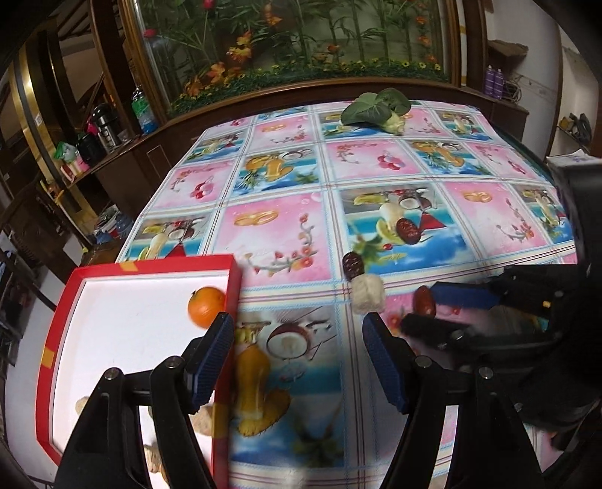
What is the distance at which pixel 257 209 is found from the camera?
0.276 meters

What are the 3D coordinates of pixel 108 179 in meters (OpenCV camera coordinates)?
(-1.267, -0.500, 1.099)

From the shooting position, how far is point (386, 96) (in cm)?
35.0

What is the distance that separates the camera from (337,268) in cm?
20.4

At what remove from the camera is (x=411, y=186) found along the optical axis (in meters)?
0.260

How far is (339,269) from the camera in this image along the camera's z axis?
0.203 m

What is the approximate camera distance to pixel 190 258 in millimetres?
200

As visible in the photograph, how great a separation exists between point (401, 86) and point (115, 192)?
190.3cm

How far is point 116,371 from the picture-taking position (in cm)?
6.2

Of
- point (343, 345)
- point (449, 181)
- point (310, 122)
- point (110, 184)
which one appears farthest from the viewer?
point (110, 184)

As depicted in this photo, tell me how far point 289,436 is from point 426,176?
0.329m

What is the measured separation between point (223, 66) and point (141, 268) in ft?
4.090

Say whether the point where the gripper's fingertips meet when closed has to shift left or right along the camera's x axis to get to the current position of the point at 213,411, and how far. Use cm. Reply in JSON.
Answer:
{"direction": "left", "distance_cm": 5.1}

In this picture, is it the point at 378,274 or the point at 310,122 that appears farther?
the point at 310,122

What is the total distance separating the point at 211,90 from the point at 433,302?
4.584 ft

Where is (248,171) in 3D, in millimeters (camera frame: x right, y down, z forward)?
(-80, -132, 348)

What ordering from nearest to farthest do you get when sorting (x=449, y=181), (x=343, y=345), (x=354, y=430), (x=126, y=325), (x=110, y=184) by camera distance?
(x=354, y=430)
(x=343, y=345)
(x=126, y=325)
(x=449, y=181)
(x=110, y=184)

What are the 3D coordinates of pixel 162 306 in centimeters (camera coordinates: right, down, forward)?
(-13.3, 5.0, 19.5)

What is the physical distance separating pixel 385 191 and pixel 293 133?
263 millimetres

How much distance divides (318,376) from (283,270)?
101mm

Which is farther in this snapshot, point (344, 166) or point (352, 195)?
point (344, 166)

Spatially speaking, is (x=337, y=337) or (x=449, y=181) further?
(x=449, y=181)

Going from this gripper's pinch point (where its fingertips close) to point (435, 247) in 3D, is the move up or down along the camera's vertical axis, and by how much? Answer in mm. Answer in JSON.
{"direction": "up", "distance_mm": 42}

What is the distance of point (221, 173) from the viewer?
0.362m

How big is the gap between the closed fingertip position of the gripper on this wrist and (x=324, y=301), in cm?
5.8

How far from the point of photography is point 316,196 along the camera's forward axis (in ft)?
0.894

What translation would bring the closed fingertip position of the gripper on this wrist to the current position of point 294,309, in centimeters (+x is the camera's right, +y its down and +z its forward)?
(-0.3, 1.0, 5.4)
